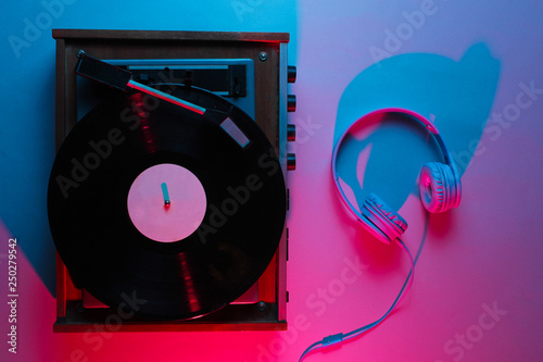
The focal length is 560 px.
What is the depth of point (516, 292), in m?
0.805
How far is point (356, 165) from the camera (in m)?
0.799
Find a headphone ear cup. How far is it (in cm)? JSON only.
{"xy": [438, 187], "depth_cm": 73.0}
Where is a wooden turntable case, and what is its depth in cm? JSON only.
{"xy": [263, 119], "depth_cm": 70.0}
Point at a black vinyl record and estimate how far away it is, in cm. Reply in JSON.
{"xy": [139, 254], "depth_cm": 66.3}
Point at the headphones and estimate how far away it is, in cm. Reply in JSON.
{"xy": [428, 185], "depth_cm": 77.0}
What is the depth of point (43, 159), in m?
0.776
